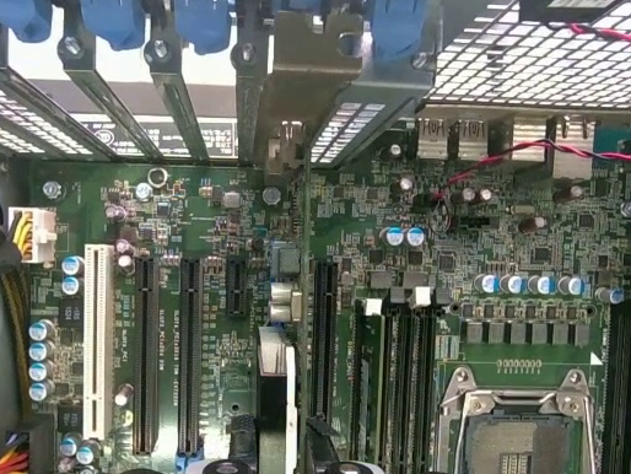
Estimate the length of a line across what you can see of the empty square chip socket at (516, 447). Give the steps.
Physical size ≈ 7.6 cm
Opposite edges: (437, 446), (594, 449)
Size in the image = √((594 − 437)² + (449 − 446)²) = 157 px
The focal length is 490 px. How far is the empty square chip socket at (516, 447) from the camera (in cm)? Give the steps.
Depth = focal length × physical size / size in the image = 490 × 7.6 / 157 = 23.7 cm
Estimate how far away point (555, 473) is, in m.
0.231
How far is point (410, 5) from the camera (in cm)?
10.0
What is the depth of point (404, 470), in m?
0.229
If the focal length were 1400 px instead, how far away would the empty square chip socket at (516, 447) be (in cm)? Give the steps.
Depth = focal length × physical size / size in the image = 1400 × 7.6 / 157 = 67.8 cm
